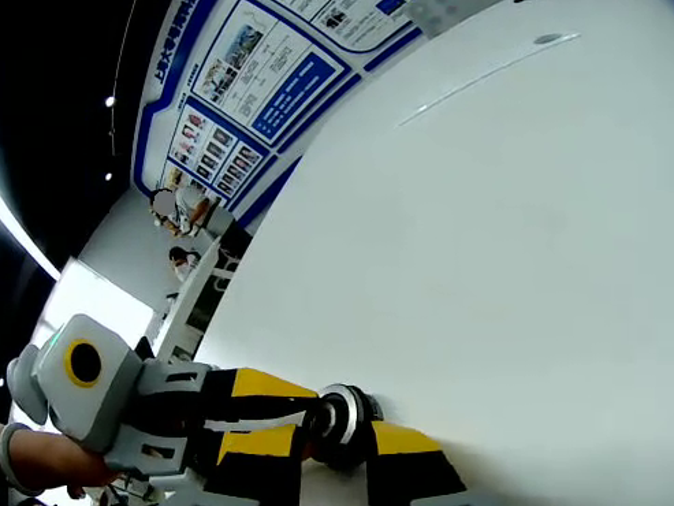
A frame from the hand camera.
Say whether the spot at (401, 179) is located less than 10 centimetres from the camera that shot this. True or false?

false

How far is the spot at (226, 129) from me, looking through this camera? Report lengths in centimetres. Leave out the unit.

258

Depth to the spot at (533, 160), please. Report lengths in centimetres. Leave out the unit.

14

Let me know the depth of the spot at (394, 220). Report lengths in centimetres. Leave out the unit.

23

The spot at (382, 296) — depth? Report lengths in centimetres. Leave out the unit.

18

Which is at less depth: the spot at (529, 182) or the spot at (466, 126)?

spot at (529, 182)

Give me the direct distance from the spot at (466, 126) to the spot at (226, 129). Report lengths in centimetres. Leave out the unit.

288

